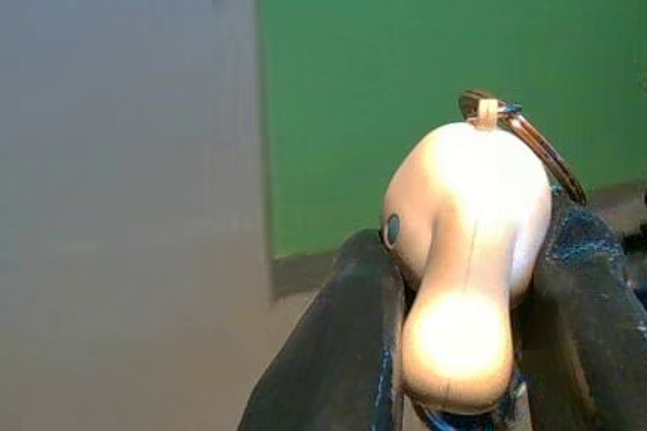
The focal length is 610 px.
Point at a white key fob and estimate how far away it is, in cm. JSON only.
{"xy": [464, 222], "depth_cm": 8.0}
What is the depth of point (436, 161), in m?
0.086
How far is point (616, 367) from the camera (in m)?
0.062
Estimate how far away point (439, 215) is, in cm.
8.2
